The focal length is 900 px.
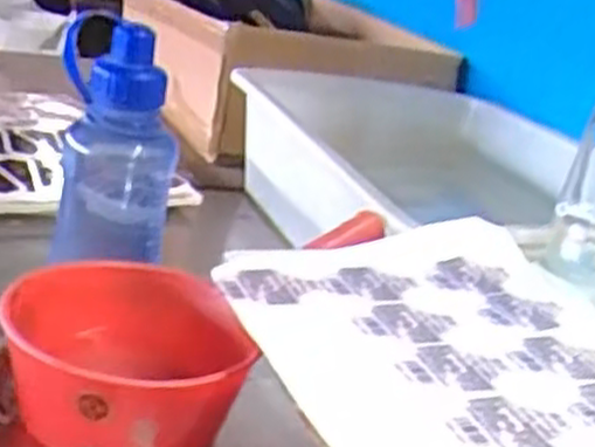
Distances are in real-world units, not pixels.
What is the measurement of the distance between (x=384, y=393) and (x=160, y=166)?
28.9 centimetres

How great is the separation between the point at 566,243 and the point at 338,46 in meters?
0.746

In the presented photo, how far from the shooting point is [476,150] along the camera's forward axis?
1301 mm

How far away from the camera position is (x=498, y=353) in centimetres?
56.6

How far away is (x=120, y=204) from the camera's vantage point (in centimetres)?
83.0

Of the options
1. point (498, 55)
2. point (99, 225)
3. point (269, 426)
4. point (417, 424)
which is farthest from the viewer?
point (498, 55)

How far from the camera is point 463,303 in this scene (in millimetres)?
639

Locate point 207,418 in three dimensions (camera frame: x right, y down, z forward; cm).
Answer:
(-5.8, 12.6, 57.8)

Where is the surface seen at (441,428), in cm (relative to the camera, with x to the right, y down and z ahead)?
(7.6, 10.9, 47.4)

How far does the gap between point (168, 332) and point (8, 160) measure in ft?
1.666

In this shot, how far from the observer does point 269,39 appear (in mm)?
1281

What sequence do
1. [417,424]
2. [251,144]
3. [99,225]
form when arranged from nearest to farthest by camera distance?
1. [417,424]
2. [99,225]
3. [251,144]

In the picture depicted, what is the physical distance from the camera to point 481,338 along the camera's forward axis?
1.918ft

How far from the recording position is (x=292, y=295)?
608 millimetres

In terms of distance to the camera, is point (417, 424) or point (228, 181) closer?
point (417, 424)

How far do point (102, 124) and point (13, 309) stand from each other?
0.168 meters

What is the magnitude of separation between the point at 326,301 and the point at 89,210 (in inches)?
12.91

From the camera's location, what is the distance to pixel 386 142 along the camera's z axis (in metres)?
1.282

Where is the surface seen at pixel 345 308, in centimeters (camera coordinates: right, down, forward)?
(3.2, 5.7, 59.9)

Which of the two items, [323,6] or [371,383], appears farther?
[323,6]

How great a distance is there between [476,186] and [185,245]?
452 millimetres

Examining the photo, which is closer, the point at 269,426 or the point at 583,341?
the point at 583,341

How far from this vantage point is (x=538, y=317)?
631 mm
